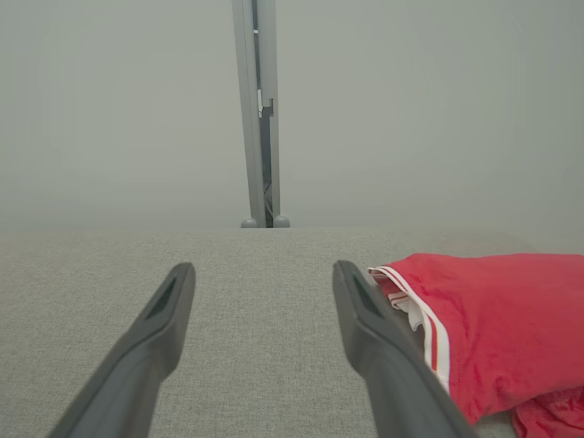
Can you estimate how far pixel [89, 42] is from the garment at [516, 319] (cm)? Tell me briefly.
The garment at [516, 319] and pixel [89, 42] are 78.6 cm apart.
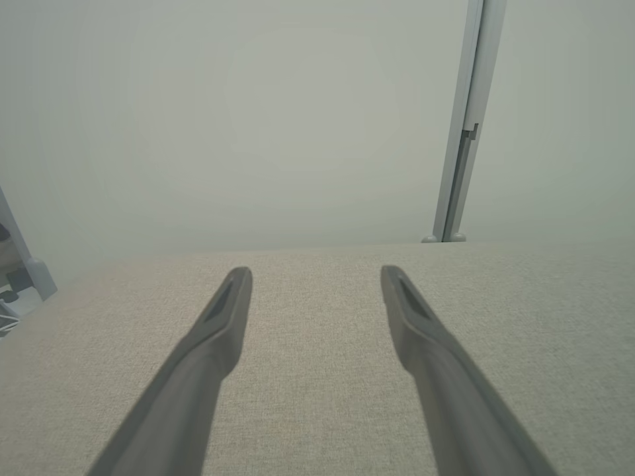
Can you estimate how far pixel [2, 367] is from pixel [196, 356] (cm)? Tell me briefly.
Pixel [196, 356] and pixel [2, 367] are 37.4 cm apart.
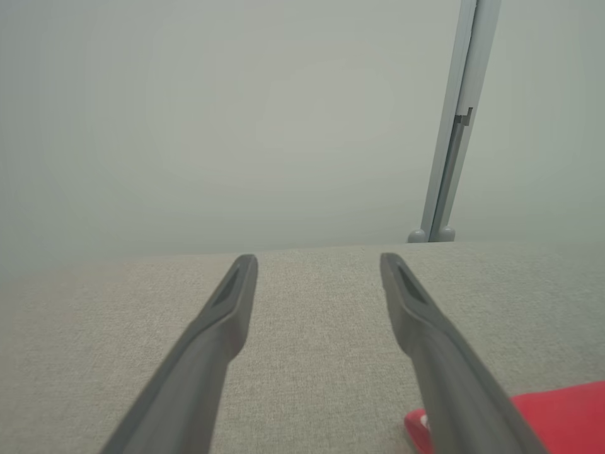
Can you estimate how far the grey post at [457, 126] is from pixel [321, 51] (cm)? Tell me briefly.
Pixel [321, 51] and the grey post at [457, 126] are 31.1 cm apart.
